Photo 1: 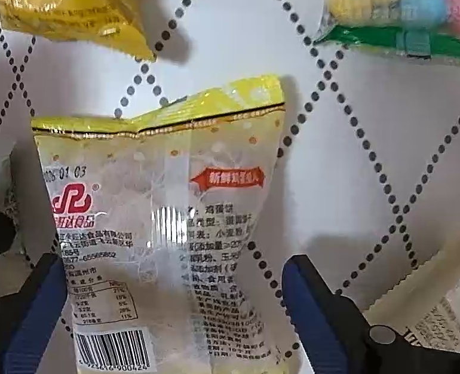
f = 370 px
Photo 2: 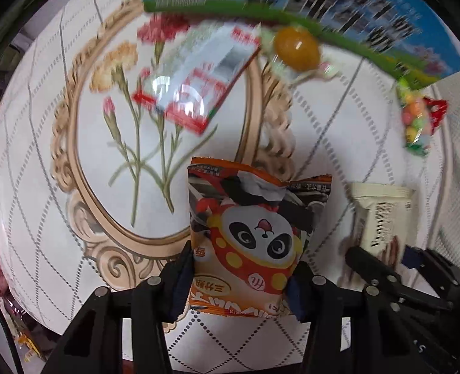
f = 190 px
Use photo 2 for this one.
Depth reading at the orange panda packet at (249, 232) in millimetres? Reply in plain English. The camera is 85 mm from the orange panda packet at (249, 232).
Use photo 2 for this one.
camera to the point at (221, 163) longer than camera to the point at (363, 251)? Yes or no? no
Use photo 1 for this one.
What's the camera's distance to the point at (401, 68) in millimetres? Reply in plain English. About 135 mm.
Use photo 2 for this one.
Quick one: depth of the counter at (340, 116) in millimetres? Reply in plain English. The depth is 134 mm.
